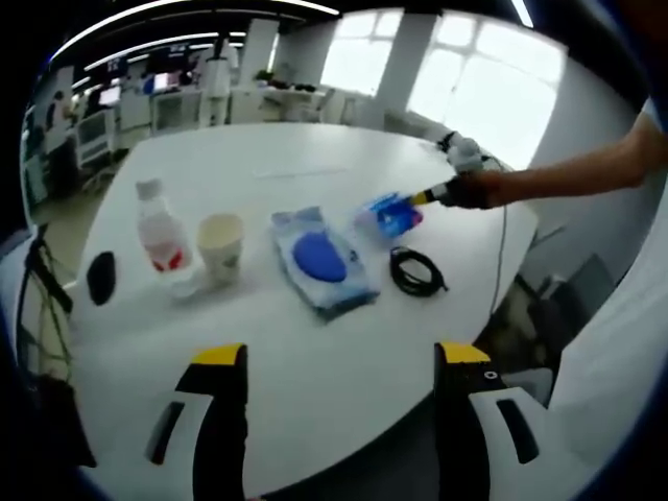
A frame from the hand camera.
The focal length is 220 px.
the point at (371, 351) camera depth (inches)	10.8
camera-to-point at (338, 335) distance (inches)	11.1
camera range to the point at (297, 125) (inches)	39.1
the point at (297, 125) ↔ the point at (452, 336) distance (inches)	43.7
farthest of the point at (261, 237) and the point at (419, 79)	point at (419, 79)
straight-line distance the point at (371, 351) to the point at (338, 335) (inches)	1.9
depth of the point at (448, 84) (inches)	75.7
